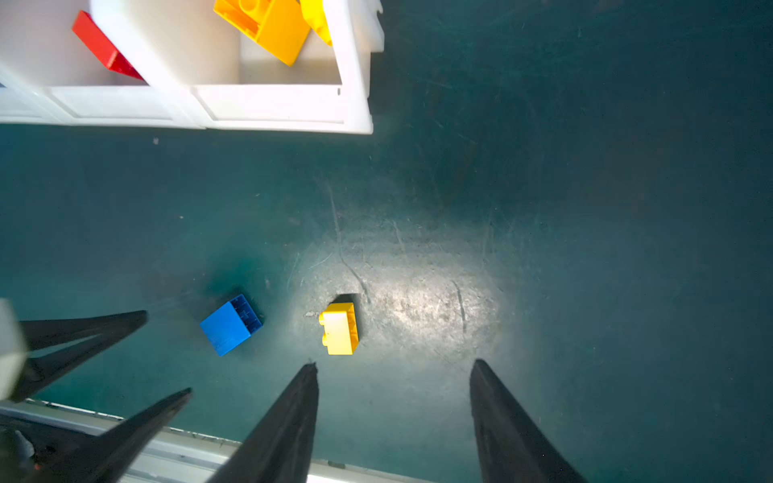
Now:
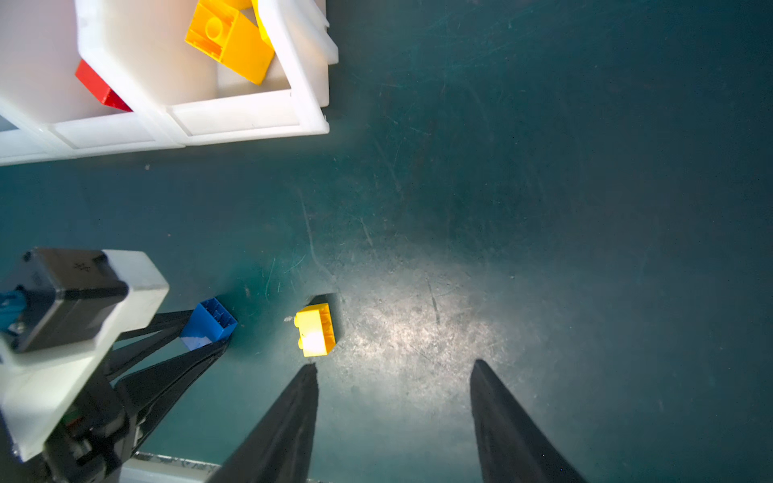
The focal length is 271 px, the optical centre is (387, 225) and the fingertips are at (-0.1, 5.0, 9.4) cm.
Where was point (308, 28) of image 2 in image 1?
[365, 16]
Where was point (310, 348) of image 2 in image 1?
[335, 347]
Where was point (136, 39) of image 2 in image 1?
[158, 4]
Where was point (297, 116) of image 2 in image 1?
[342, 114]
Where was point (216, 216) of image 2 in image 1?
[235, 204]
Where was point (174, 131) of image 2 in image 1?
[197, 112]
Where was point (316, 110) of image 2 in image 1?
[365, 110]
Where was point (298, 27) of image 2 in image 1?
[360, 19]
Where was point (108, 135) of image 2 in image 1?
[117, 107]
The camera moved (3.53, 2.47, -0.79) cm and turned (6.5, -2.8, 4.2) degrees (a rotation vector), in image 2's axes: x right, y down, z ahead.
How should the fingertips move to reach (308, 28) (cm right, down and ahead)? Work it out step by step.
In image 1: (365, 16)
Lens distortion: small
Corrected for the turn = (365, 16) rotated by (-6.5, 2.8, -4.2) degrees = (366, 63)
Parallax in x = 366 - 308 = 58 px
Pixels from centre = 366 - 387 = -21 px
Depth = (focal length · move right - pixels from centre · move ahead) / parallax = (271 · 3.53 - (-21) · (-0.79)) / 58 = (956.63 - 16.59) / 58 = 940.04 / 58 = 16.2 cm
Right of the camera ≈ -4.8 cm
Down from the camera ≈ -11.0 cm
Offset = (right, down, depth) - fingertips = (-4.8, -11.0, 16.2) - (-0.1, 5.0, 9.4) = (-4.7, -16.0, 6.8) cm
If I closed now, would that point be between the fingertips? no
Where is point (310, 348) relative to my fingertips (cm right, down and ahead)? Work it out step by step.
In image 1: (335, 347)
Lens distortion: small
Corrected for the turn = (335, 347) rotated by (-6.5, 2.8, -4.2) degrees = (357, 388)
Parallax in x = 357 - 310 = 47 px
Pixels from centre = 357 - 387 = -30 px
Depth = (focal length · move right - pixels from centre · move ahead) / parallax = (271 · 3.53 - (-30) · (-0.79)) / 47 = (956.63 - 23.7) / 47 = 932.93 / 47 = 19.8 cm
Right of the camera ≈ -5.7 cm
Down from the camera ≈ 8.5 cm
Offset = (right, down, depth) - fingertips = (-5.7, 8.5, 19.8) - (-0.1, 5.0, 9.4) = (-5.6, 3.5, 10.4) cm
If I closed now, would that point be between the fingertips? no
